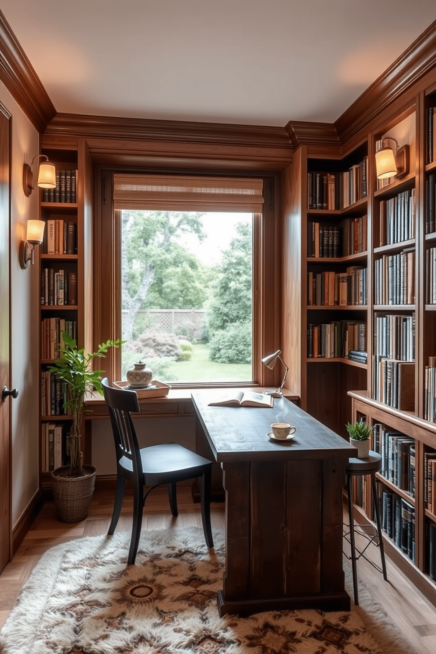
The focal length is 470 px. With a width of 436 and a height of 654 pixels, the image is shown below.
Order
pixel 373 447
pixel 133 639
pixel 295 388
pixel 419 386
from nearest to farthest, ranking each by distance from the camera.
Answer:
pixel 133 639
pixel 419 386
pixel 373 447
pixel 295 388

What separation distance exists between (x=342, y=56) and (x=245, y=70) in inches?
20.3

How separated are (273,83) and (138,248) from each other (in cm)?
158

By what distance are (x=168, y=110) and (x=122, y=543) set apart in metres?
2.69

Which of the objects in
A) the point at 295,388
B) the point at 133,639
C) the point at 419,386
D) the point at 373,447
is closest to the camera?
the point at 133,639

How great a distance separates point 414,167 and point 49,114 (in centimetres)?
226

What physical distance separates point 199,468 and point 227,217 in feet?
6.83

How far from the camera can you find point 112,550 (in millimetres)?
2572

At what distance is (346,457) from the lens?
198cm

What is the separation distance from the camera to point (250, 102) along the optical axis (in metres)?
2.96

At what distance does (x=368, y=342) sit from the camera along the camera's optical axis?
294 centimetres

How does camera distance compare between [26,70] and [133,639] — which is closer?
[133,639]

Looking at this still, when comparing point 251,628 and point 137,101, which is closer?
point 251,628

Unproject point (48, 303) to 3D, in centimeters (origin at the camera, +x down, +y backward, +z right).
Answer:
(-16, -321, -116)

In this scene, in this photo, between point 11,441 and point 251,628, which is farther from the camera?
point 11,441

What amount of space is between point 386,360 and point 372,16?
1697 mm

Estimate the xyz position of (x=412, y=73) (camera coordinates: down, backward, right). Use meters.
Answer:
(-1.28, -2.38, 0.98)

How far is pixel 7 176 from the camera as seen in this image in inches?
95.7

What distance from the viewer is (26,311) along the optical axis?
112 inches

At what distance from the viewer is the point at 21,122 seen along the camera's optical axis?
8.86 feet

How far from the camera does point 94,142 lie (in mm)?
3236

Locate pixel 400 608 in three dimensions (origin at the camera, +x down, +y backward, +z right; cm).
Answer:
(125, -209, 81)

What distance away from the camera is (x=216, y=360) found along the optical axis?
3.83m
